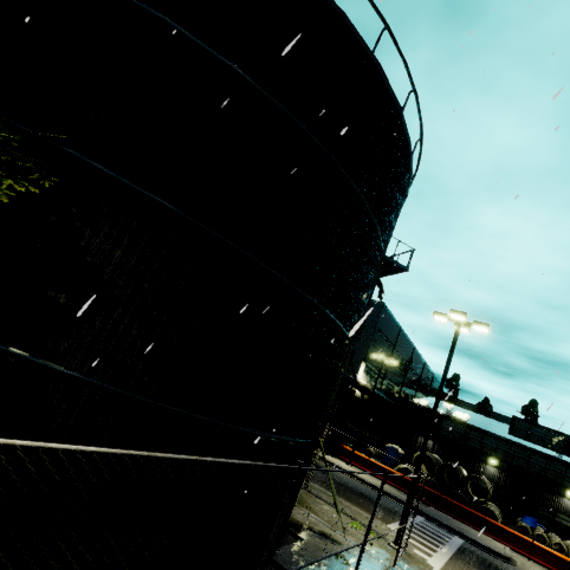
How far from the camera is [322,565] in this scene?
1062 cm

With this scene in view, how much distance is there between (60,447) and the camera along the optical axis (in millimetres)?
2719

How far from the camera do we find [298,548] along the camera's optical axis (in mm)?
11081

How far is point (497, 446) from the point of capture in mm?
37215

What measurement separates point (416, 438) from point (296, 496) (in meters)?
33.3

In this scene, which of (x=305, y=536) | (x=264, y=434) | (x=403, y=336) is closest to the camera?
(x=264, y=434)

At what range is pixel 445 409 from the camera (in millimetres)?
43708

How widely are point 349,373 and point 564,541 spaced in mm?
21367

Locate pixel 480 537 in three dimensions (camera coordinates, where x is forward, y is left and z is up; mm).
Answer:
(26305, -13148, -16887)

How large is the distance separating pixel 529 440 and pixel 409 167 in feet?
125

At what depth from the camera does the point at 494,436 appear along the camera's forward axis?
123 ft

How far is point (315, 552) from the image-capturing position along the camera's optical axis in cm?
1128

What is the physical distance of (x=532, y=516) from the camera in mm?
33992

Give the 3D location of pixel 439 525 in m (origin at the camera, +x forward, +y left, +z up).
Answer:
(25.09, -9.91, -15.38)

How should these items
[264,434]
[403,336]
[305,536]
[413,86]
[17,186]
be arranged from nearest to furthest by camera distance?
[17,186], [264,434], [413,86], [305,536], [403,336]

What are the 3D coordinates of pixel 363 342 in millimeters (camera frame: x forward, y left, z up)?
(37246, -7673, -5507)

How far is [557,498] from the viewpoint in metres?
33.7

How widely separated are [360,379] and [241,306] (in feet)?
98.6

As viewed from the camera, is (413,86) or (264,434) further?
(413,86)

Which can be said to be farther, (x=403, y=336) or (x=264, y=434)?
(x=403, y=336)

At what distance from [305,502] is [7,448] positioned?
13.9 metres

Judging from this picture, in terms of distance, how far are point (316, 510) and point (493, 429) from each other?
3140 cm
